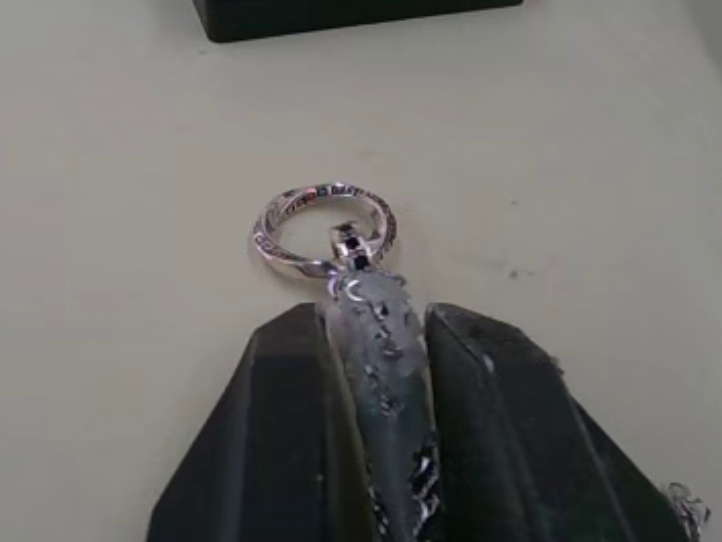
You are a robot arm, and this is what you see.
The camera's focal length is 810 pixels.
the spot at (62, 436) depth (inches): 3.7
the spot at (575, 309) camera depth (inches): 4.5
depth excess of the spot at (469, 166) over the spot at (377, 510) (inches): 1.7
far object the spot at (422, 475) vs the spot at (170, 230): spot at (170, 230)
